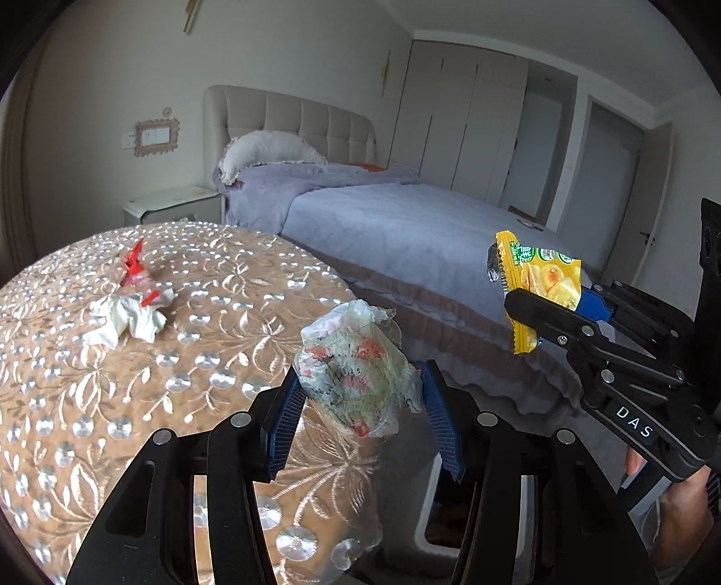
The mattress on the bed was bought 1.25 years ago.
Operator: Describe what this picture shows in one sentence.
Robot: Two black grippers hold a crumpled clear wrapper and a yellow packet in a bedroom, beside a table with a patterned cloth and a bed with grey-purple bedding.
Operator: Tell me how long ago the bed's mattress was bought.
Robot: 1.25 years ago
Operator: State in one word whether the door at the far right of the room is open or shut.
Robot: Open
Operator: What's the depth to the nightstand located at x=176, y=207 (inches)? Round it.
Robot: 40
